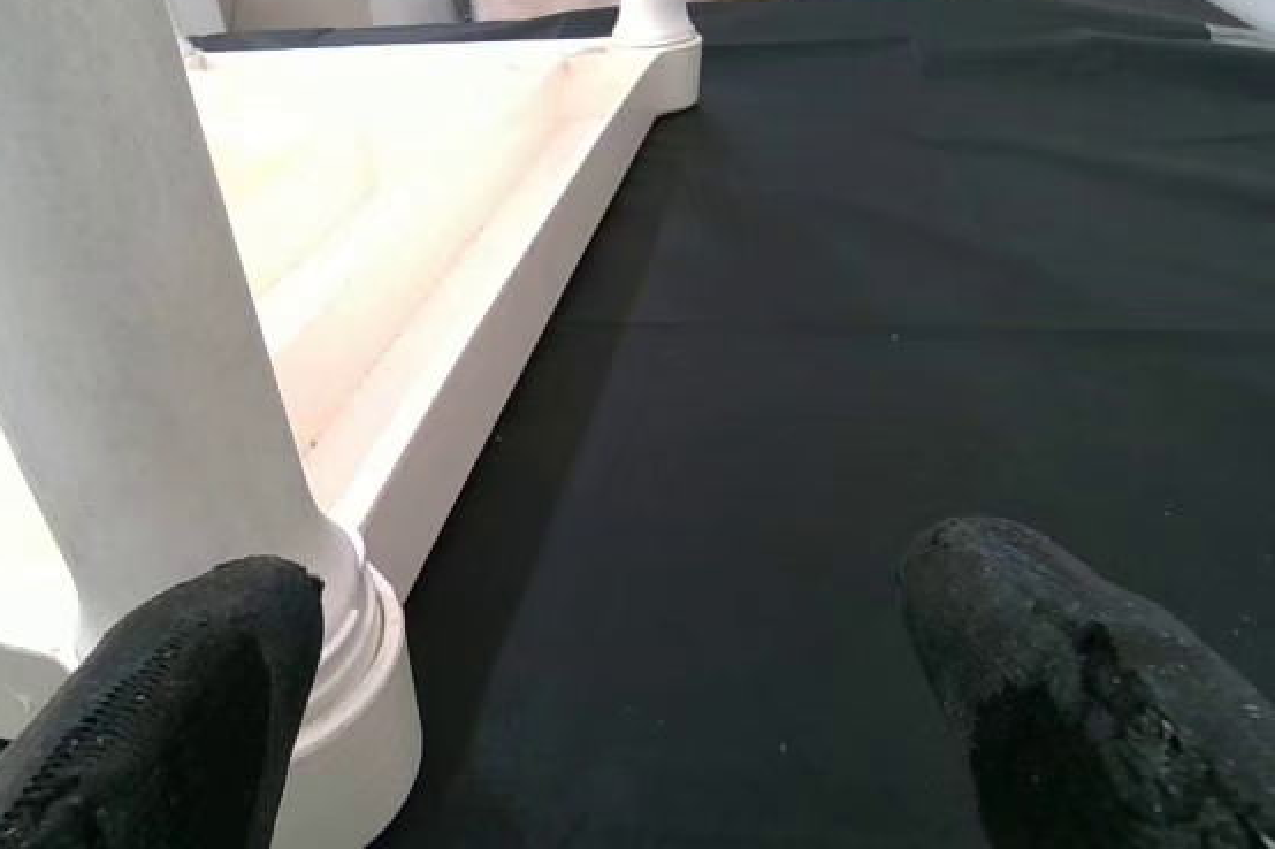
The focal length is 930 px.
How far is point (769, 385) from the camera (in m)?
0.276
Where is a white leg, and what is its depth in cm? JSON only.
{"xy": [10, 67], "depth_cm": 9.8}
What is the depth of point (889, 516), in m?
0.229
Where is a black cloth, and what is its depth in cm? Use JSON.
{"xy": [940, 263], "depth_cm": 32.9}
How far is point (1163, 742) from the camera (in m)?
0.063
